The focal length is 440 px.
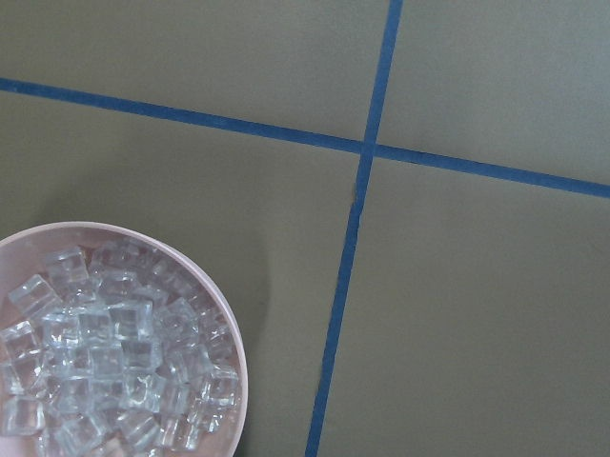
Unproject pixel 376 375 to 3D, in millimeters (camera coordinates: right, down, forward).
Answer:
(58, 123, 364)

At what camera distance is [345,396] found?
1.197ft

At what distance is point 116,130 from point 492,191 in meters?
0.31

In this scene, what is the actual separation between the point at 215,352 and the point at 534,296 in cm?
25.5

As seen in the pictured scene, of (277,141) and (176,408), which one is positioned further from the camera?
(277,141)

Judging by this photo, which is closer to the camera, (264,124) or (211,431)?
(211,431)

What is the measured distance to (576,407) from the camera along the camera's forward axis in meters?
0.36

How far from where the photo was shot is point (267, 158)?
0.36m

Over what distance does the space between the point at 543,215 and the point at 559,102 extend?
0.09m

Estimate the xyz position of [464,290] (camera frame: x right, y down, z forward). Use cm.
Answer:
(12.9, 5.2, 35.9)

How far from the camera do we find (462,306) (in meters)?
0.36

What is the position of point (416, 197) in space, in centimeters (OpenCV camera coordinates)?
(8.9, -2.4, 35.6)

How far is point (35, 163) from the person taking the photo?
360 millimetres

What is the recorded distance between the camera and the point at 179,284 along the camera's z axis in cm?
30.3

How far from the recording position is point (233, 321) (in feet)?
0.87

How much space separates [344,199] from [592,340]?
0.23 metres

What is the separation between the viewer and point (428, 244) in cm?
35.8

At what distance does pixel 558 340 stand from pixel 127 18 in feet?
1.43

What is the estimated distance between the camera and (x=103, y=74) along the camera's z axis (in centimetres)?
35.6

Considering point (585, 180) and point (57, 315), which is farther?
point (585, 180)

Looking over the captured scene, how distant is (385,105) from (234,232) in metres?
0.16
